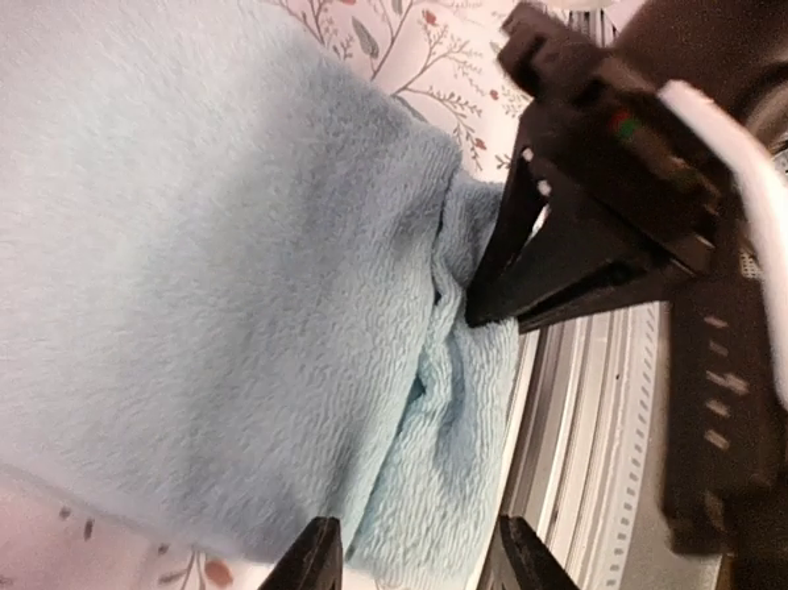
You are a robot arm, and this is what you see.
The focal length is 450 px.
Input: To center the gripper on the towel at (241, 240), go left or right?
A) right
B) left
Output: B) left
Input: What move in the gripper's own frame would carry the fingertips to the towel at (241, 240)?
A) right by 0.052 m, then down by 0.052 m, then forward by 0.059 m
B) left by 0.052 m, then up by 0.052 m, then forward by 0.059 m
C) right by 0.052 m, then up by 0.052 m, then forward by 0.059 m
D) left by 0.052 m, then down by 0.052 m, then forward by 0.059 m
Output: B) left by 0.052 m, then up by 0.052 m, then forward by 0.059 m
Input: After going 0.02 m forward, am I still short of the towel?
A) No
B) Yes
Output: B) Yes
